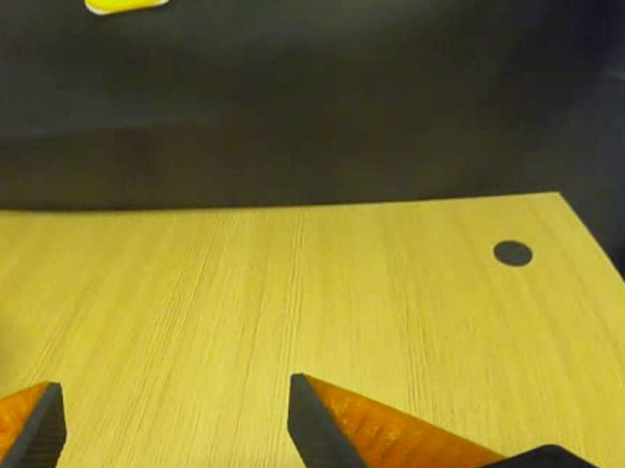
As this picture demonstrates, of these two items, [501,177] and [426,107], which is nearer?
[426,107]

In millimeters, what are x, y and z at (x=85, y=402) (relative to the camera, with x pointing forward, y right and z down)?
(405, -211, 200)

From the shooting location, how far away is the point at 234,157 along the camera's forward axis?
0.63 m

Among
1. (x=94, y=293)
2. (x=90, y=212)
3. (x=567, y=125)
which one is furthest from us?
(x=90, y=212)

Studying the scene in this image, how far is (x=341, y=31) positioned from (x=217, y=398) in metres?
0.47

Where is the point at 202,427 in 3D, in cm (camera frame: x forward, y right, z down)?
(39.4, -8.8, 20.5)

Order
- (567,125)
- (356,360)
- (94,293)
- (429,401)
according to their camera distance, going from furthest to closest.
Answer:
(567,125) > (94,293) > (356,360) > (429,401)

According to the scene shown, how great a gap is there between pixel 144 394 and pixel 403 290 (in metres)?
0.31

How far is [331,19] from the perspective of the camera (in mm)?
500

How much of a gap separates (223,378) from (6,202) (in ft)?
1.76

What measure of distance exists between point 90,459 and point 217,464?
0.12 meters

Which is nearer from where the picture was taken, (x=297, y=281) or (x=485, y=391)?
(x=485, y=391)

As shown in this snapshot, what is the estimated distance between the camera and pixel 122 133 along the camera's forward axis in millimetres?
592

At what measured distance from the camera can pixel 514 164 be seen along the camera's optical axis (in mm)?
655

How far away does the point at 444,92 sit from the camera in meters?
0.57

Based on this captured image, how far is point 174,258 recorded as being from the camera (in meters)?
0.60

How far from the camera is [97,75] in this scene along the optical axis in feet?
1.74

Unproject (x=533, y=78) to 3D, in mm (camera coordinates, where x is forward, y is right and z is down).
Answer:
(560, 315, -218)

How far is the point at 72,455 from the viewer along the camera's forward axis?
1.153ft

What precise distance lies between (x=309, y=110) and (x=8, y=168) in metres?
0.48

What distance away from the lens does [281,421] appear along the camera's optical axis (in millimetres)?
402

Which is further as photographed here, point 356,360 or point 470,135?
point 470,135

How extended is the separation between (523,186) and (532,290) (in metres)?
0.23
